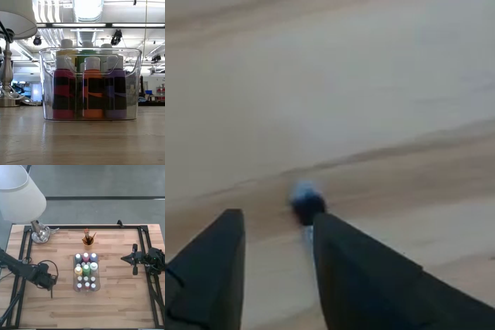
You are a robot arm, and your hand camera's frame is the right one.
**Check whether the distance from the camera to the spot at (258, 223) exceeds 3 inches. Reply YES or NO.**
YES

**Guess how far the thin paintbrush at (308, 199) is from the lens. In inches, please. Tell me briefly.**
Close to 6.0 inches.

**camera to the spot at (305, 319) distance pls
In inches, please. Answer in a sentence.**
It's roughly 6.2 inches from the lens.

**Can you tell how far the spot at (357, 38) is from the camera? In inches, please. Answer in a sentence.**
The camera is 5.9 inches from the spot at (357, 38).

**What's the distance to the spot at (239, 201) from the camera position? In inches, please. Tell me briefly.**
5.7 inches.

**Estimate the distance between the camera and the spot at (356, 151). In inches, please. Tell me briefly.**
6.1 inches.

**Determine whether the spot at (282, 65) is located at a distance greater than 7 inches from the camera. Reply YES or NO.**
NO

